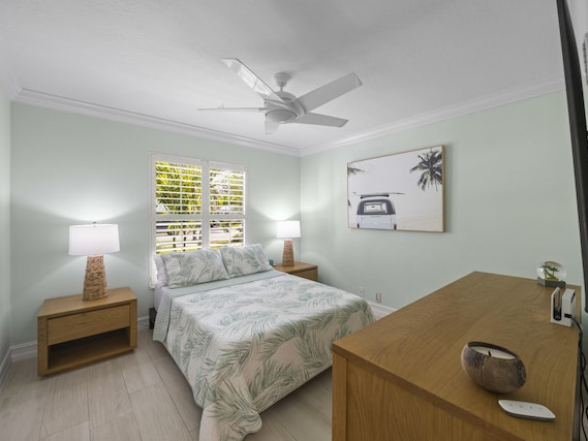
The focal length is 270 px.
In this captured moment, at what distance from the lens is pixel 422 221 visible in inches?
121

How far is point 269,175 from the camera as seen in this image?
425 centimetres

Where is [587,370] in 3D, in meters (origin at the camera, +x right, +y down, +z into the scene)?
(2.05, 1.05, 1.89)

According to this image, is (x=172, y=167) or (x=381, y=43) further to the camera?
(x=172, y=167)

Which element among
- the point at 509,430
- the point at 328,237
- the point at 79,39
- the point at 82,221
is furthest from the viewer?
the point at 328,237

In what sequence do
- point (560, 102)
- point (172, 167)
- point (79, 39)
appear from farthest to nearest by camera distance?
point (172, 167)
point (560, 102)
point (79, 39)

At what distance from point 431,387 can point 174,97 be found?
114 inches

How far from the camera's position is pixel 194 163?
3.51m

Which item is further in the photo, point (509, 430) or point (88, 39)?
point (88, 39)

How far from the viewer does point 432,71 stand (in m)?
2.14

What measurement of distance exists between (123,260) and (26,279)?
0.78 metres

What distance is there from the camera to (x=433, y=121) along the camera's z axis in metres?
2.98

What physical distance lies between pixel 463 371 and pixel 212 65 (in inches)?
91.2

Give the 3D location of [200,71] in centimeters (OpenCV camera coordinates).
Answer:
(-73, -117, 212)

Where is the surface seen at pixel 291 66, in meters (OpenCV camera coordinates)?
(-0.02, -1.16, 2.03)

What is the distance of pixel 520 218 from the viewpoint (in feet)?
8.15

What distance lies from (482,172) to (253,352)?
8.79 ft

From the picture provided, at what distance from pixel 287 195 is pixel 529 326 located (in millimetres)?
3640

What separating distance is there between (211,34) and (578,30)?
2.28m

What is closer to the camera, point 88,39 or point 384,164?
point 88,39

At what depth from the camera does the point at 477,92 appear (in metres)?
2.49

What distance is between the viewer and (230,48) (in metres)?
1.84

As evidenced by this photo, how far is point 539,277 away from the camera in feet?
5.64
